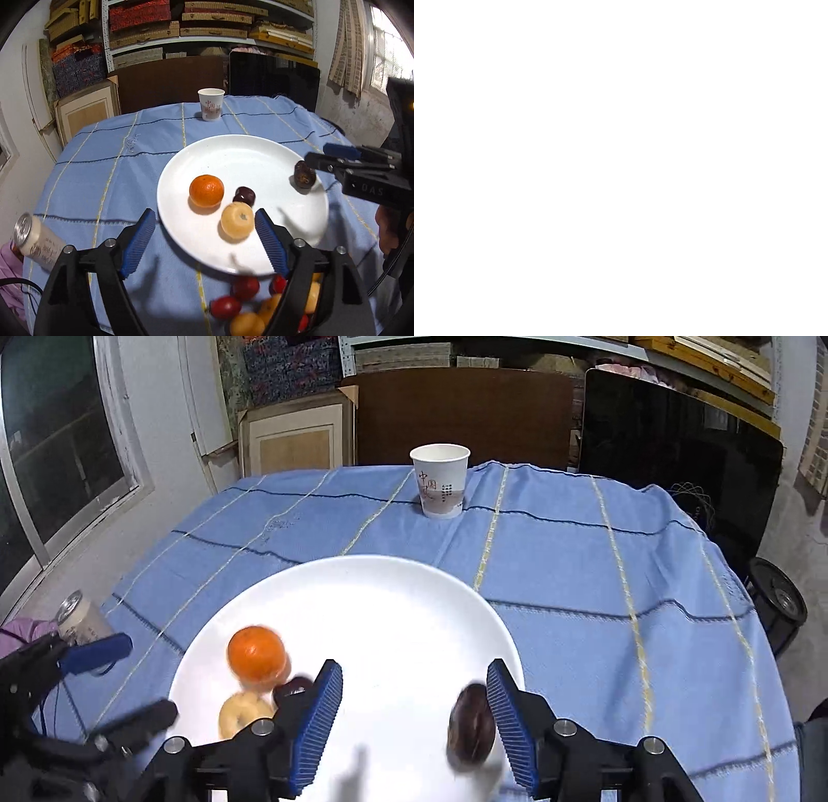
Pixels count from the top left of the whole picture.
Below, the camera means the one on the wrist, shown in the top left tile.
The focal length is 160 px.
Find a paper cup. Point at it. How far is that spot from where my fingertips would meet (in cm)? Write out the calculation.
Where the fingertips would meet: pixel (204, 211), depth ≈ 13.1 cm
Paper cup: pixel (211, 103), depth ≈ 39.4 cm
Ahead = object depth - fingertip depth = 39.4 - 13.1 = 26.3 cm
Right of the fingertips ≈ 1.8 cm
Down from the fingertips ≈ -21.0 cm
Total distance = sqrt(ahead^2 + right^2 + down^2) = sqrt(26.3^2 + 1.8^2 + (-21.0)^2) = 33.7 cm
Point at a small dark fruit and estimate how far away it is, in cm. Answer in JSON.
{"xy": [244, 195], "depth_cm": 20.4}
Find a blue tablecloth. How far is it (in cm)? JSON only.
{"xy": [117, 168], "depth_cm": 29.6}
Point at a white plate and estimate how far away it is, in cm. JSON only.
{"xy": [259, 154], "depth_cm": 29.7}
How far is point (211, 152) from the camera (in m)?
0.296
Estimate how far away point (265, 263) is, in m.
0.141
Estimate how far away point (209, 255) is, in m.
0.151
